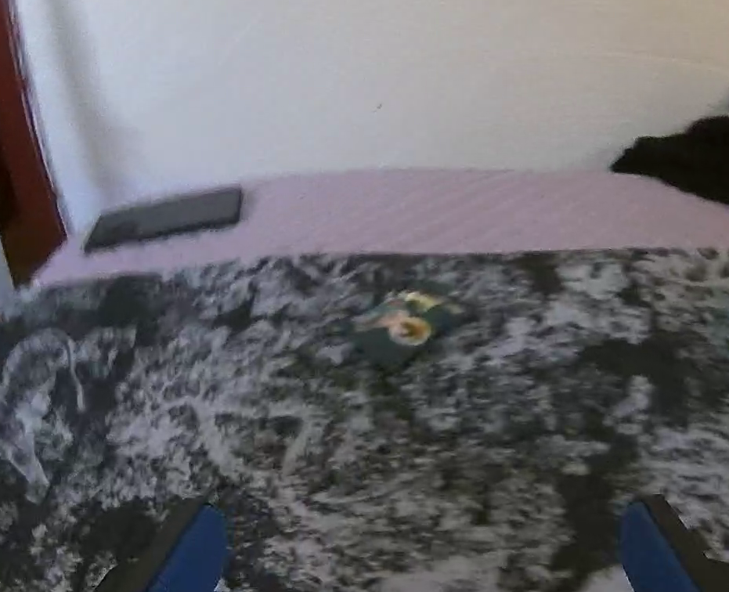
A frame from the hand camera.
Q1. Estimate depth: the point at (606, 13).
A1. Approximately 52.6cm.

Q2. Work out how far the dark phone located at (164, 219) is from the mottled black-and-white blanket located at (427, 423).
A2. Approximately 37.4cm.

Q3. Can you tell me which is farther away, the dark phone located at (164, 219) or the small patterned packet located at (407, 321)?
A3. The dark phone.

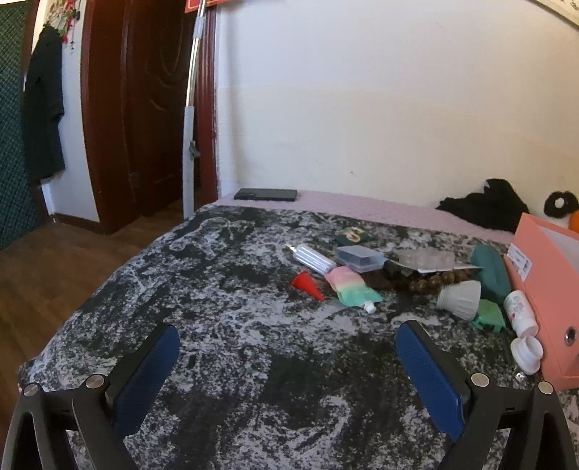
Q4. Estimate depth: the red cone located at (306, 286).
A4. Approximately 34.9cm.

Q5. Work out how far the black phone located at (266, 194) is from the red cone located at (306, 286).
A5. Approximately 39.9cm.

Q6. Can you tell me which is farther away, the black phone located at (266, 194) or the dark door located at (144, 109)?
A6. The dark door.

